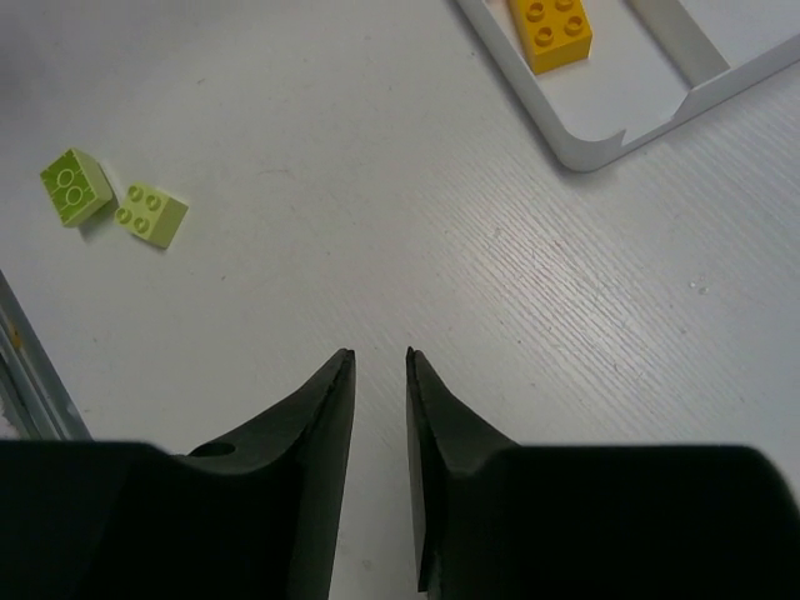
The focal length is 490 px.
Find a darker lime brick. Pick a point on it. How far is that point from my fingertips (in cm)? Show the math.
Where the fingertips would meet: pixel (379, 362), depth ≈ 14.9 cm
Darker lime brick: pixel (75, 185), depth ≈ 32.5 cm
Forward = object depth - fingertip depth = 32.5 - 14.9 = 17.6 cm
Right of the fingertips ≈ -21.2 cm
Down from the fingertips ≈ -9.8 cm
Distance = sqrt(forward^2 + right^2 + down^2) = sqrt(17.6^2 + (-21.2)^2 + (-9.8)^2) = 29.2 cm
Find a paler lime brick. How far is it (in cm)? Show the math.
Location: (151, 214)
Edges: (123, 200), (177, 229)
Size in the image = sqrt((177 - 123)^2 + (229 - 200)^2) = 61 px
Physical size ≈ 3.8 cm
Distance from the camera = focal length * physical size / size in the image = 490 * 3.8 / 61 = 30.5 cm
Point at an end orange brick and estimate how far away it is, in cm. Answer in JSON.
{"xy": [554, 28], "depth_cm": 26.4}
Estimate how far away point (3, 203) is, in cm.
36.6
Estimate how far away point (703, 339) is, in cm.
24.2
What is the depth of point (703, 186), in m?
0.254
